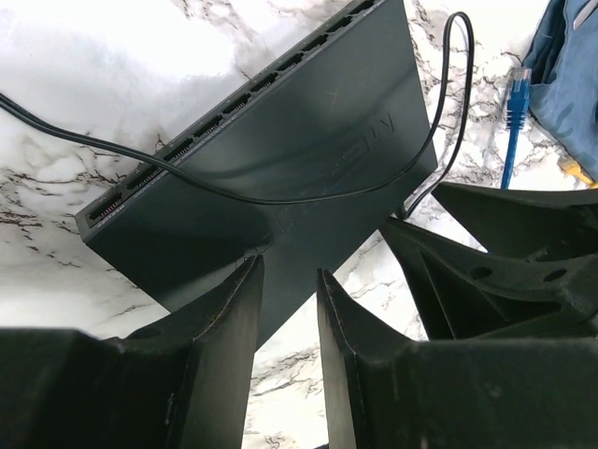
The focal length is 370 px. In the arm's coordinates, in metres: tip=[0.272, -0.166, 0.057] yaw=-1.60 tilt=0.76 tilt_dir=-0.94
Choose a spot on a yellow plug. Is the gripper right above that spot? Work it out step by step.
Yellow plug: at (570, 166)
Going straight down, the gripper lands at: (265, 259)
Offset right in the picture ≈ 0.391 m
Offset up in the picture ≈ -0.027 m, after correcting for the viewing angle (in raw pixels, the point is above the landing spot)
Picture right, in the arm's axes = (cos(yaw), sin(yaw)) = (cos(-1.60), sin(-1.60)) = (-0.029, -1.000)
Picture up, in the arm's axes = (-sin(yaw), cos(yaw)) = (1.000, -0.029)
Move = offset right × picture right + offset up × picture up = 0.391 × (-0.029, -1.000) + (-0.027) × (1.000, -0.029) = (-0.038, -0.390) m
Target = tip + move = (0.272, -0.166) + (-0.038, -0.390) = (0.234, -0.556) m
Length of the move = √((-0.038)² + (-0.390)²) = 0.392 m
Lined up (within 0.02 m)? 0.392 ≥ 0.02, so no
